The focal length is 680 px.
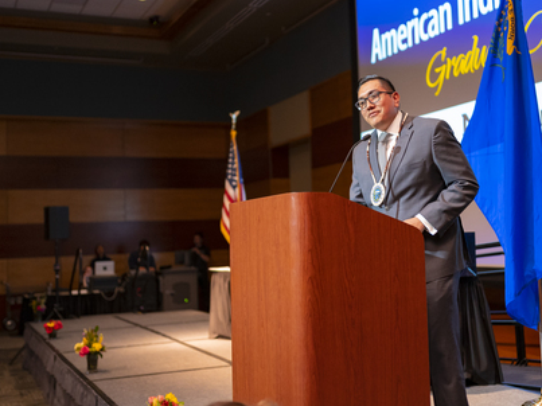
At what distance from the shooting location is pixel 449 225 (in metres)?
2.22

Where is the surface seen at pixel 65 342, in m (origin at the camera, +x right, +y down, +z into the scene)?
(-1.80, 1.22, 6.13)

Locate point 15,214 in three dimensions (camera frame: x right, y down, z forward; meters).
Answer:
(-4.28, 0.19, 11.73)

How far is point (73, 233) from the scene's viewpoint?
39.1 feet

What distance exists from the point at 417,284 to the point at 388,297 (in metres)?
0.13

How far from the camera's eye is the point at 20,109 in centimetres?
1152

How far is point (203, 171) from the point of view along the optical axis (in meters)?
12.9

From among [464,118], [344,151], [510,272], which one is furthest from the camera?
[344,151]

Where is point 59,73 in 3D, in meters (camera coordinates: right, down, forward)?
(-3.58, -2.21, 11.73)

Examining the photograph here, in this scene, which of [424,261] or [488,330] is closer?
[424,261]

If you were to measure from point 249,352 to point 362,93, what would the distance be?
0.97 m

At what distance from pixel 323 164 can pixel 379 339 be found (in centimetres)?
743

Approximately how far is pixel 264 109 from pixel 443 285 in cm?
906

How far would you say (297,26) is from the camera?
977 cm

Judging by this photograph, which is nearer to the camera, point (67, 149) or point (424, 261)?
point (424, 261)

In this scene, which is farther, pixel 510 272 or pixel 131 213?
pixel 131 213

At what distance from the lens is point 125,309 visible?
964 centimetres

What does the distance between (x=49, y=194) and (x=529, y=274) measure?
33.4 feet

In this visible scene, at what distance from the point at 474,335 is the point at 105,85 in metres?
10.4

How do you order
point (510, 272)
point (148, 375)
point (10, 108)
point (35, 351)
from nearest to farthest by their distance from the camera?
point (510, 272), point (148, 375), point (35, 351), point (10, 108)

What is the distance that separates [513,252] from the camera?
3.07m

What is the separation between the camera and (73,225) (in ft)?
39.1

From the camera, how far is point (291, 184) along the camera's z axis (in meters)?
11.0
